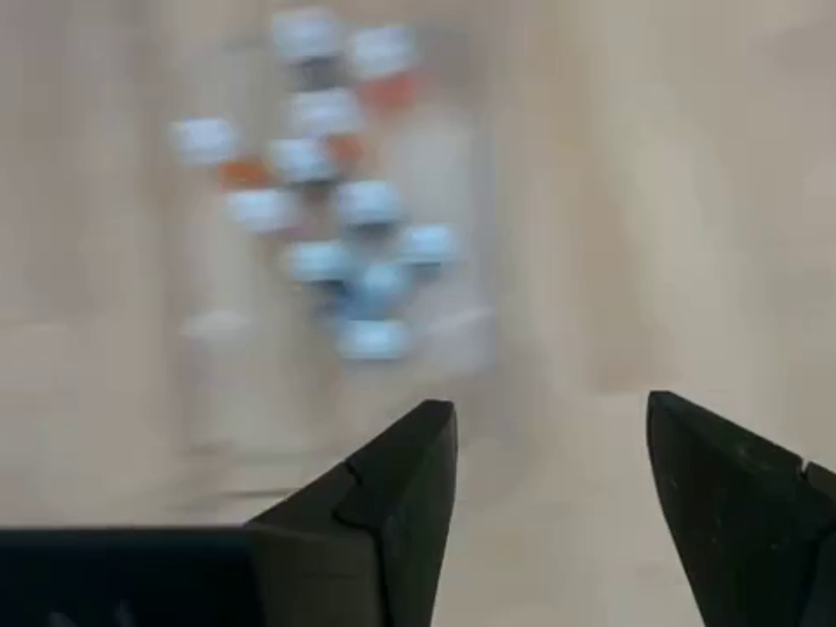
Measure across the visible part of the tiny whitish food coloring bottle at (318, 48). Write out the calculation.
True size ≈ 3.6 cm
Endpoints: (276, 48), (342, 48)
Size in the image = 342 − 276 = 66 px
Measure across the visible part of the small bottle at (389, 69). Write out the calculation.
True size ≈ 3.4 cm
Endpoints: (354, 74), (416, 66)
Size in the image = √((416 − 354)² + (74 − 66)²) = 63 px
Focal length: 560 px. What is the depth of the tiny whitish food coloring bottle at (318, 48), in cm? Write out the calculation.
Distance = focal length × true size ÷ size in the image = 560 × 3.6 ÷ 66 = 30.5 cm
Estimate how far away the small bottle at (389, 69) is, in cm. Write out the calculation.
Distance = focal length × true size ÷ size in the image = 560 × 3.4 ÷ 63 = 30.2 cm
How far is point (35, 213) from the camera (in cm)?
28.3
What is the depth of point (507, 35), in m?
0.31
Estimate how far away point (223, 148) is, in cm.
29.1
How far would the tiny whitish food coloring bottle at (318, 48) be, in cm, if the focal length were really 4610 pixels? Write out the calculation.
Distance = focal length × true size ÷ size in the image = 4610 × 3.6 ÷ 66 = 251.5 cm
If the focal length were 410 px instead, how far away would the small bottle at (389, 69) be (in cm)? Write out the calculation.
Distance = focal length × true size ÷ size in the image = 410 × 3.4 ÷ 63 = 22.1 cm
